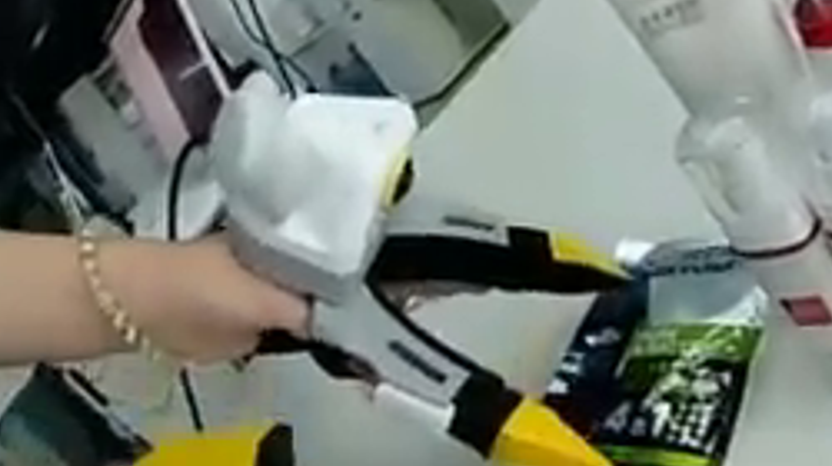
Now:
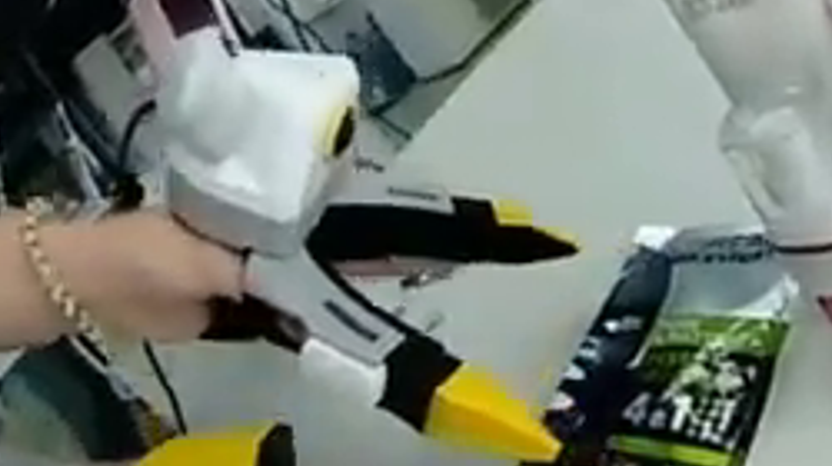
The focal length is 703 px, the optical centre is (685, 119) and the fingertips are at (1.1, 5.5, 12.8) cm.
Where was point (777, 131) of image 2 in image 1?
[729, 140]
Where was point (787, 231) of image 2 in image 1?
[744, 236]
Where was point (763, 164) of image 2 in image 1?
[719, 174]
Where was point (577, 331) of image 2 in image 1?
[558, 346]
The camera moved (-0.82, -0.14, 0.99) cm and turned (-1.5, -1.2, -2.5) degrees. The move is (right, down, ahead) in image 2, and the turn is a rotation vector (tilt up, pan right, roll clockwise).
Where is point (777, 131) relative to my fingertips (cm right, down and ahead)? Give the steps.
Same point in image 1: (729, 140)
Lens distortion: small
Corrected for the turn = (729, 140) rotated by (1.5, 1.2, 2.5) degrees = (743, 124)
Shift in x = 743 - 777 = -34 px
Pixels from centre = 743 - 685 = 58 px
Depth = (focal length × move right - pixels from centre × move ahead) / shift = (703 × (-0.82) - 58 × 0.99) / (-34) = (-576.46 - 57.42) / (-34) = -633.88 / (-34) = 18.6 cm
Right of the camera = (x - centre x) × depth / focal length = (777 - 685) × 18.6 / 703 = 2.4 cm
Down from the camera = (y - centre y) × depth / focal length = (131 - 119) × 18.6 / 703 = 0.3 cm
Offset = (right, down, depth) - fingertips = (2.4, 0.3, 18.6) - (1.1, 5.5, 12.8) = (1.3, -5.2, 5.8) cm
Between the fingers? no
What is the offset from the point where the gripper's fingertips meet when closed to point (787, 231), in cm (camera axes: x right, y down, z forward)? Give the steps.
Same point in image 1: (744, 236)
Lens distortion: small
Corrected for the turn = (744, 236) rotated by (1.5, 1.2, 2.5) degrees = (754, 220)
Shift in x = 754 - 787 = -33 px
Pixels from centre = 754 - 685 = 69 px
Depth = (focal length × move right - pixels from centre × move ahead) / shift = (703 × (-0.82) - 69 × 0.99) / (-33) = (-576.46 - 68.31) / (-33) = -644.77 / (-33) = 19.5 cm
Right of the camera = (x - centre x) × depth / focal length = (787 - 685) × 19.5 / 703 = 2.8 cm
Down from the camera = (y - centre y) × depth / focal length = (231 - 119) × 19.5 / 703 = 3.1 cm
Offset = (right, down, depth) - fingertips = (2.8, 3.1, 19.5) - (1.1, 5.5, 12.8) = (1.7, -2.4, 6.7) cm
Between the fingers? no
